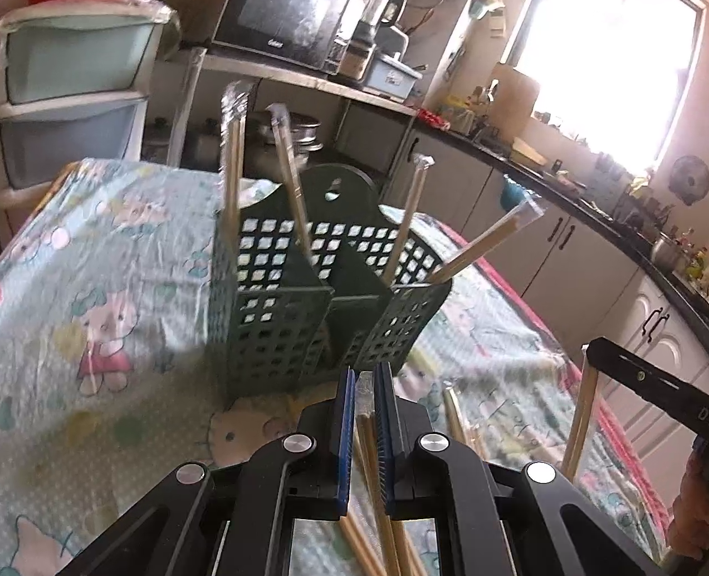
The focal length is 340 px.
Tell me how far into the scene the dark green perforated utensil holder located at (275, 303) sits, measured from the camera. No need to be exact.
Answer: 20 centimeters
Need depth of the spot at (227, 170) from the camera. No need to be exact.
Answer: 20 centimeters
Which is further off, the spot at (591, 74) or the spot at (185, 258)?
Answer: the spot at (591, 74)
Roughly how far is the spot at (86, 161) from the dark green perforated utensil holder located at (275, 303) in the actual scene? No need to be exact.
Answer: 51 centimeters
